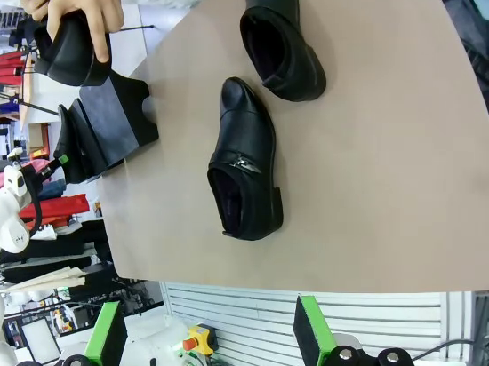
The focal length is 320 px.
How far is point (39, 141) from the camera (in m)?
6.060
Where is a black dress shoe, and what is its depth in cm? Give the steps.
Pixel: (241, 167)
Endpoints: (209, 162), (274, 156)
Apparent span = √((274 - 209)² + (162 - 156)²) = 65 px
True span ≈ 10.3 cm
Depth = focal length × true span / apparent span = 320 × 10.3 / 65 = 50.7 cm
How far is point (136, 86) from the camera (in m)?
0.769
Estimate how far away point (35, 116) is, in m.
3.377
